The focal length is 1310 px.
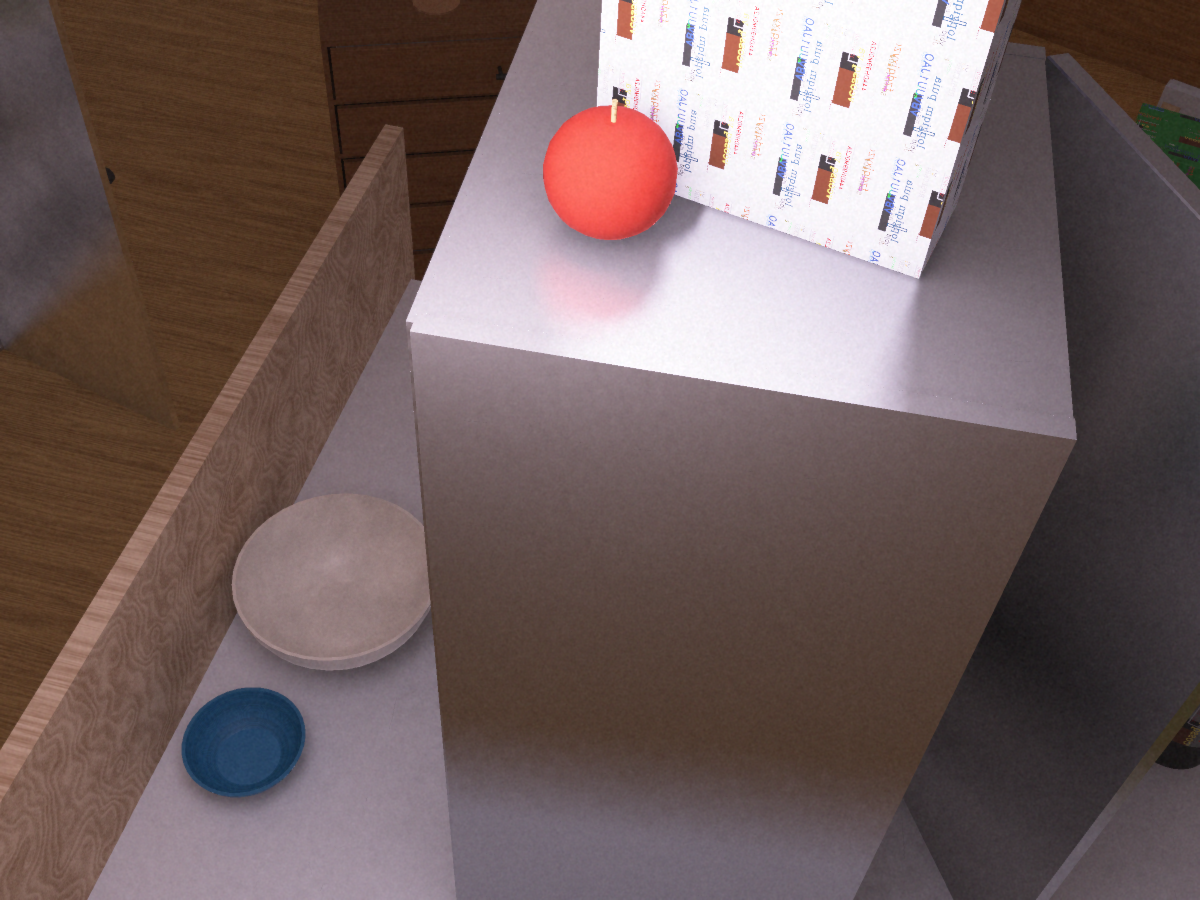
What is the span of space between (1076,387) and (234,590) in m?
0.726

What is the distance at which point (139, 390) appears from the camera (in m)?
2.508

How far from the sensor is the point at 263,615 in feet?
3.866

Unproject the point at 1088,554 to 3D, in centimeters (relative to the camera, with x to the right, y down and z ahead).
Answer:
(29.1, 6.2, 78.1)

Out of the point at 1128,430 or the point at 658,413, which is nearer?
the point at 658,413

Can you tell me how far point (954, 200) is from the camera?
2.004ft

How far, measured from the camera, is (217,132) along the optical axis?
10.452ft

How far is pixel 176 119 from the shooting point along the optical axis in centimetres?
321.2

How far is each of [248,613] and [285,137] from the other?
2268 millimetres

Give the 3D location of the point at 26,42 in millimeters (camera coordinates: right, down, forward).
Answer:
(-853, -606, 1949)

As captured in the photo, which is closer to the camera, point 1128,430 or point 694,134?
point 694,134

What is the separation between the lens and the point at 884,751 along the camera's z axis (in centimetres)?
73.9

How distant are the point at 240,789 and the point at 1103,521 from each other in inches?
28.17

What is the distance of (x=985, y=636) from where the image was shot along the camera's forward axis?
92.1 cm

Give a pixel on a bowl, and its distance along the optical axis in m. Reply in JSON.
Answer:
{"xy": [243, 742], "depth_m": 1.119}

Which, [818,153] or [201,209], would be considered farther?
[201,209]

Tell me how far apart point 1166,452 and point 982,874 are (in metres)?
0.445

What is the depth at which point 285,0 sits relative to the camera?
3591mm
